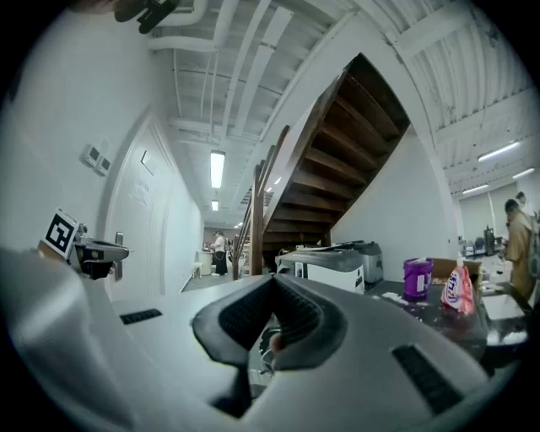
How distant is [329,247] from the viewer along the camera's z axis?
35.95 inches

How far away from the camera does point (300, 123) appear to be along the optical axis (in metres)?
1.12

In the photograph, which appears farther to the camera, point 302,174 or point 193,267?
point 193,267

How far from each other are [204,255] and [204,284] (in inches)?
44.29

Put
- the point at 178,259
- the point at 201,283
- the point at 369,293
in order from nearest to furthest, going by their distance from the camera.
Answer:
the point at 369,293
the point at 178,259
the point at 201,283

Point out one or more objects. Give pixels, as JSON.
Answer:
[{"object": "person", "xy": [516, 240]}]

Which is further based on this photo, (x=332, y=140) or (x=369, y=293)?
(x=332, y=140)

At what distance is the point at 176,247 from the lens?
1.99 meters

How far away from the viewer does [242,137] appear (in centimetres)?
132.7

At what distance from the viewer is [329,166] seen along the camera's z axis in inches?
47.55

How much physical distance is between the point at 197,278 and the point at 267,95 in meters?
4.46

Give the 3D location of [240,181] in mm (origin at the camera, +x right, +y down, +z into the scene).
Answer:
(-829, -742, 2839)

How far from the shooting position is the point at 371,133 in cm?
101.4

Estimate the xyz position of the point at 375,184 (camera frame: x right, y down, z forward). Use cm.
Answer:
(134.6, -39.9, 144.6)

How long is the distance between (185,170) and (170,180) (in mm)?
715

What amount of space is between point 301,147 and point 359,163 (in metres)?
0.85

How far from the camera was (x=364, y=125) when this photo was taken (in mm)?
936

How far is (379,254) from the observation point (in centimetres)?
116.0
